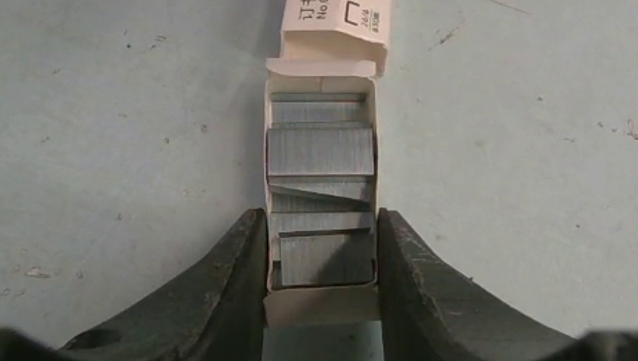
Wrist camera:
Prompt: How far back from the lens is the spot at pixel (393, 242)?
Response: Approx. 0.119 meters

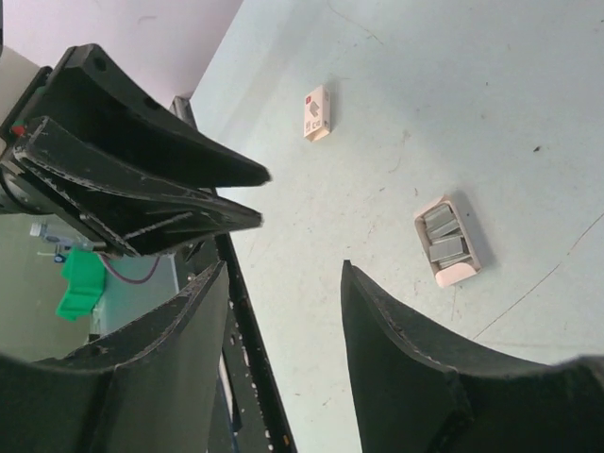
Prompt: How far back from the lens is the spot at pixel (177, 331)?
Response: Approx. 0.083 meters

